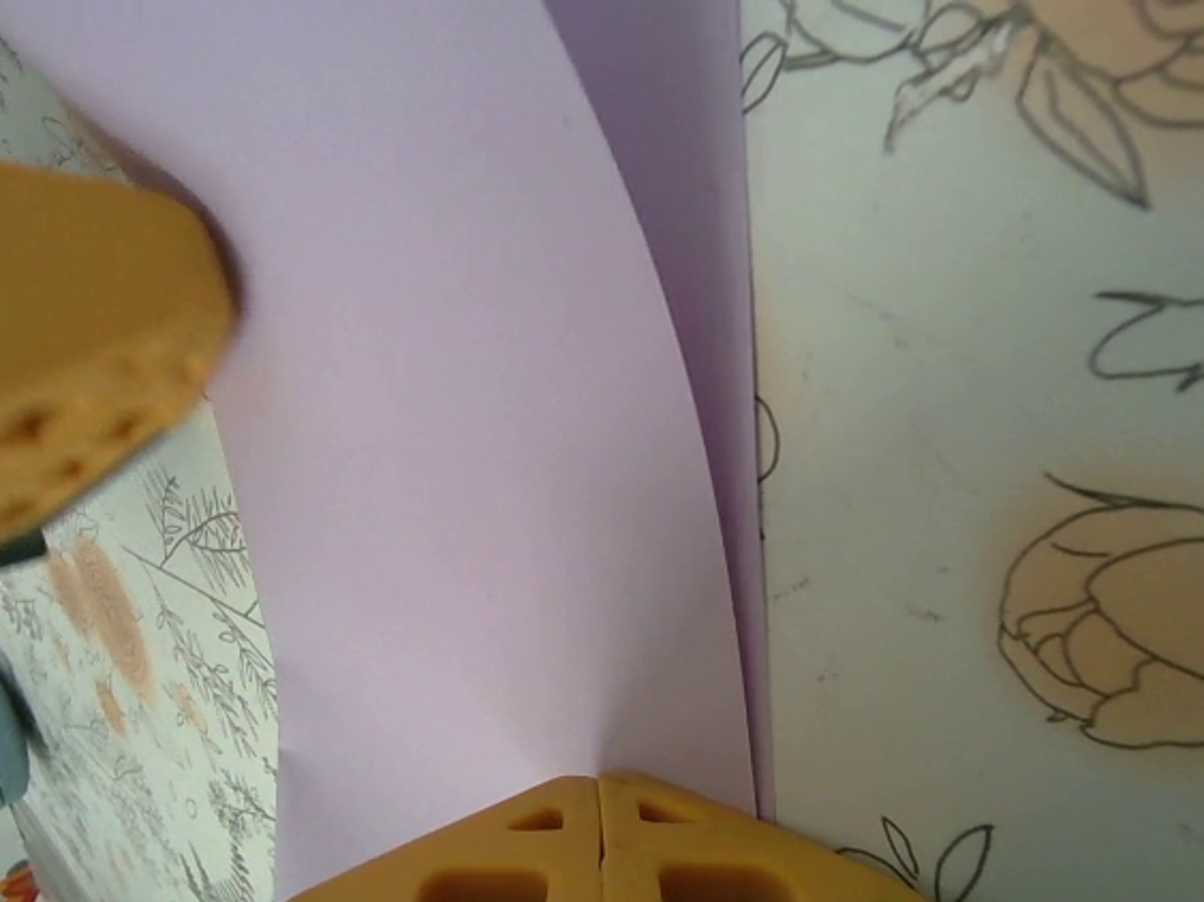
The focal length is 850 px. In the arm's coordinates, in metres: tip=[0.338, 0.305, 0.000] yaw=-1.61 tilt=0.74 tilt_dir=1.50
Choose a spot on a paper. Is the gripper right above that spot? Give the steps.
Paper: pixel (456, 411)
Spot straight below the gripper: (612, 814)
Offset right in the picture ~ -0.021 m
Offset up in the picture ~ 0.043 m
Picture right, in the arm's axes = (cos(yaw), sin(yaw)) = (cos(-1.61), sin(-1.61)) = (-0.039, -0.999)
Picture up, in the arm's axes = (-sin(yaw), cos(yaw)) = (0.999, -0.039)
Move = offset right * picture right + offset up * picture up = -0.021 * (-0.039, -0.999) + 0.043 * (0.999, -0.039) = (0.044, 0.019) m
Target = tip + move = (0.338, 0.305) + (0.044, 0.019) = (0.382, 0.324) m
Distance to move = sqrt(0.044**2 + 0.019**2) = 0.048 m
Lined up (within 0.02 m)? 0.048 >= 0.02, so no
